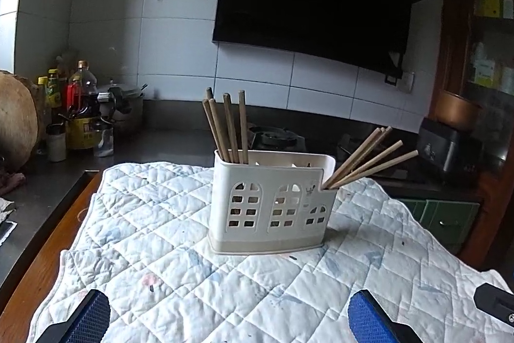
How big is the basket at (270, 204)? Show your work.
Real size ≈ 15.6 cm
Edges: (271, 253), (275, 151)
Size in pixels = √((275 − 271)² + (253 − 151)²) = 102 px
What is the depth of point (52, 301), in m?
0.313
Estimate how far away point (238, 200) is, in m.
0.408
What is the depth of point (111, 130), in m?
0.829
